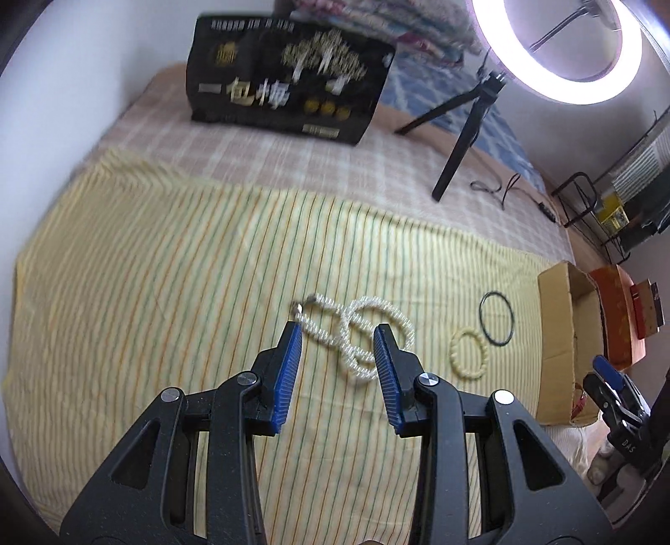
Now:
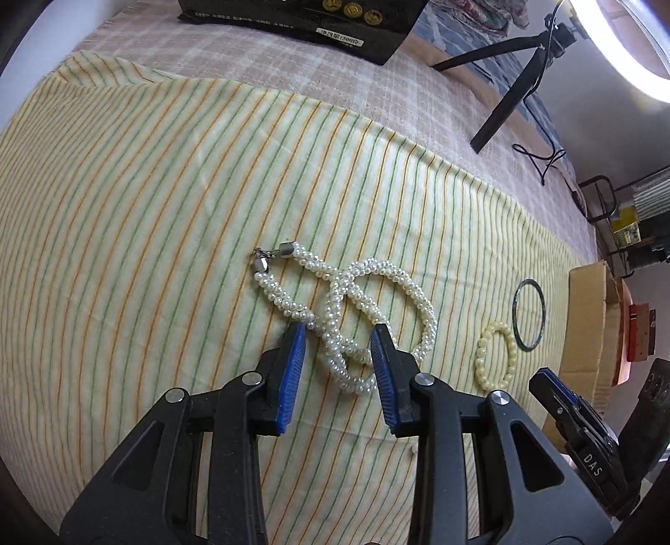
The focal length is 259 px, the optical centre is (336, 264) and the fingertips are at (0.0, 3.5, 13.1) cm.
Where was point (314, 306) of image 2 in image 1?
[332, 330]
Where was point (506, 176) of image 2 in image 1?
[464, 215]
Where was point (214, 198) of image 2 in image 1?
[261, 272]
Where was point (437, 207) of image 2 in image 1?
[406, 255]
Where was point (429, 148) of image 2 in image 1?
[396, 211]
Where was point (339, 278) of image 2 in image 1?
[346, 311]
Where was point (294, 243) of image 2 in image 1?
[316, 294]
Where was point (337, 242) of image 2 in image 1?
[341, 291]
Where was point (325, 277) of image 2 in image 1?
[337, 312]
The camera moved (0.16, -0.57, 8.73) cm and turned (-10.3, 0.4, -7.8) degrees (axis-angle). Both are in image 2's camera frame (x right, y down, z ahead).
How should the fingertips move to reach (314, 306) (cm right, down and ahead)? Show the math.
In image 1: (332, 330)
Lens distortion: too large to triangulate
Estimated depth ≈ 13.0 cm
Right of the camera = (x - centre x) * depth / focal length = (314 - 336) * 13.0 / 259 = -1.1 cm
Down from the camera = (y - centre y) * depth / focal length = (306 - 264) * 13.0 / 259 = 2.1 cm
From the fingertips = (right, down, depth) - fingertips = (-1.1, 2.1, 13.0) - (0.0, 3.5, 13.1) = (-1.1, -1.4, -0.1) cm
Between the fingers? maybe
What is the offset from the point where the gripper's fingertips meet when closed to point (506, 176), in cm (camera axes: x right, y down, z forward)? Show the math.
In image 1: (464, 215)
Lens distortion: too large to triangulate
Estimated depth ≈ 23.4 cm
Right of the camera ≈ 19.4 cm
Down from the camera ≈ -10.0 cm
From the fingertips = (right, down, depth) - fingertips = (19.4, -10.0, 23.4) - (0.0, 3.5, 13.1) = (19.4, -13.5, 10.3) cm
Between the fingers? no
